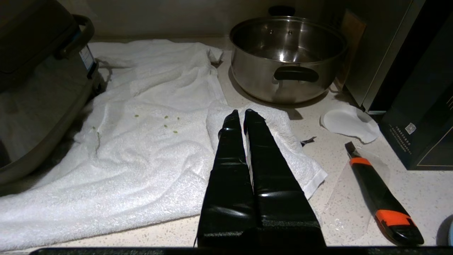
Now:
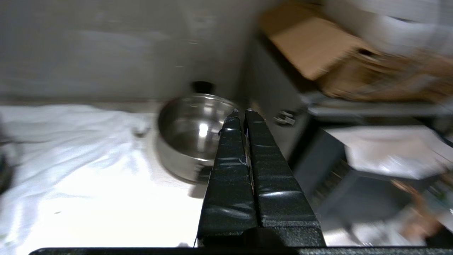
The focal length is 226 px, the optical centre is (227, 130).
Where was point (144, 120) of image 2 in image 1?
[219, 50]
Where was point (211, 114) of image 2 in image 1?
[289, 40]
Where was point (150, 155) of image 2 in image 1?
[224, 81]
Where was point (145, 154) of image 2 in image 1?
[219, 80]
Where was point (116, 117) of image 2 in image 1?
[192, 47]
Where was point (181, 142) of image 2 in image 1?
hidden
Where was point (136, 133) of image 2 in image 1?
[211, 61]
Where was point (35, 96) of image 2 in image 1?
[125, 34]
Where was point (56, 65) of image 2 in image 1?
out of view
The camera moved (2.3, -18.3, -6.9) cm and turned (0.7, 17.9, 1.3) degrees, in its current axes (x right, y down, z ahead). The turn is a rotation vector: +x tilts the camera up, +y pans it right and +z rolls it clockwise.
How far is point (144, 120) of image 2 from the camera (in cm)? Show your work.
In image 1: (219, 50)
Lens distortion: small
Without the rotation = (219, 50) rotated by (-0.7, -17.9, -1.3) degrees = (143, 49)
Parallax in y = 49 - 120 = -71 px
Pixels from centre = 49 - 130 = -81 px
Depth = (focal length · move down - pixels from centre · move ahead) / parallax = (226 · (-18.3) - (-81) · (-6.9)) / (-71) = (-4135.8 - 558.9) / (-71) = -4694.7 / (-71) = 66.1 cm
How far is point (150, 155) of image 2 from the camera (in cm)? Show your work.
In image 1: (224, 81)
Lens distortion: small
Without the rotation = (224, 81) rotated by (-0.7, -17.9, -1.3) degrees = (150, 82)
Parallax in y = 82 - 155 = -73 px
Pixels from centre = 82 - 130 = -48 px
Depth = (focal length · move down - pixels from centre · move ahead) / parallax = (226 · (-18.3) - (-48) · (-6.9)) / (-73) = (-4135.8 - 331.2) / (-73) = -4467 / (-73) = 61.2 cm
